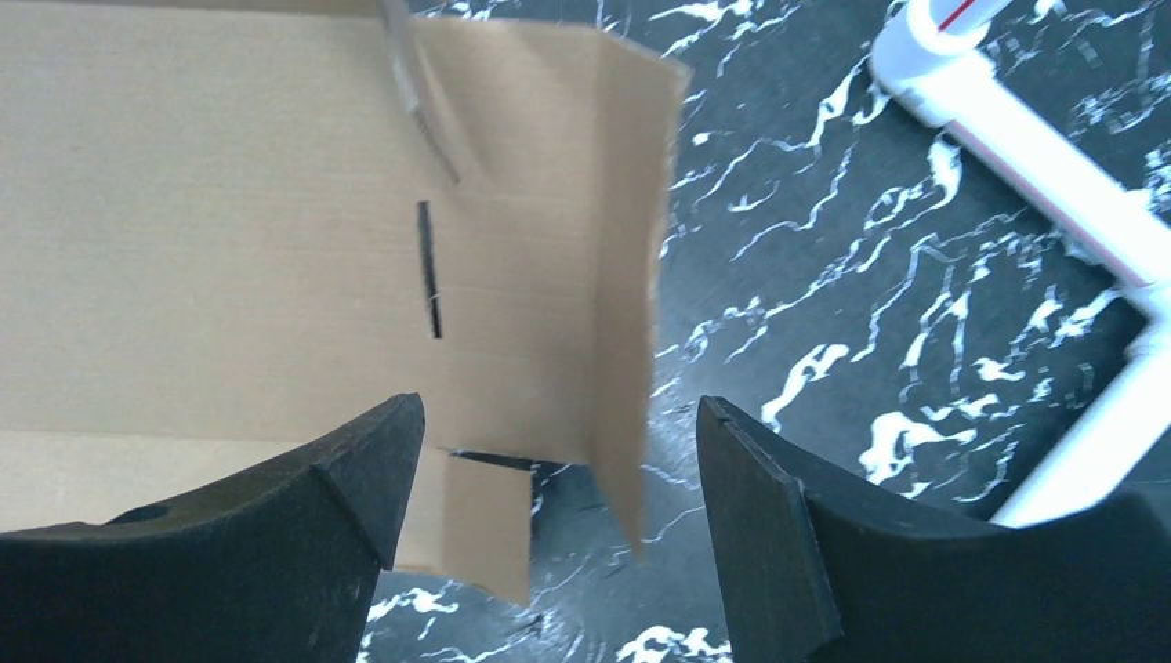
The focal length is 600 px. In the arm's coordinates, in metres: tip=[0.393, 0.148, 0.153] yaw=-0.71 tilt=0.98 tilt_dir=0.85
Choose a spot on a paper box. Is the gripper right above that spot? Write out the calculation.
Paper box: at (261, 275)
Going straight down, the gripper lands at: (560, 405)
Error right in the image ≈ -0.117 m
Error up in the image ≈ 0.052 m
Image right, in the arm's axes = (cos(yaw), sin(yaw)) = (cos(-0.71), sin(-0.71)) = (0.758, -0.652)
Image up, in the arm's axes = (-sin(yaw), cos(yaw)) = (0.652, 0.758)
Move = error right * image right + error up * image up = -0.117 * (0.758, -0.652) + 0.052 * (0.652, 0.758) = (-0.055, 0.116) m
New position = tip + move = (0.393, 0.148) + (-0.055, 0.116) = (0.338, 0.264) m
Length of the move = sqrt((-0.055)^2 + 0.116^2) = 0.128 m
Lined up (within 0.02 m)? 0.128 >= 0.02, so no
